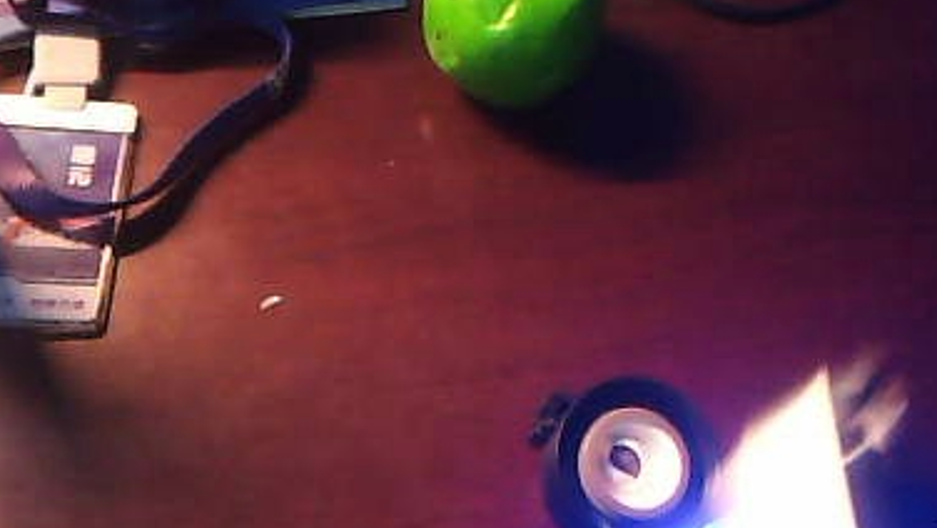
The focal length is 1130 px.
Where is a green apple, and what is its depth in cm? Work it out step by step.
Location: (512, 18)
Edges: (424, 13), (601, 13)
Apparent span = 601 - 424 = 177 px
True span ≈ 7.6 cm
Depth = focal length · true span / apparent span = 1130 · 7.6 / 177 = 48.5 cm
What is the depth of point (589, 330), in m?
0.469
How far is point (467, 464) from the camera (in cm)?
43.2
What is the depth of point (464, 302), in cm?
46.7
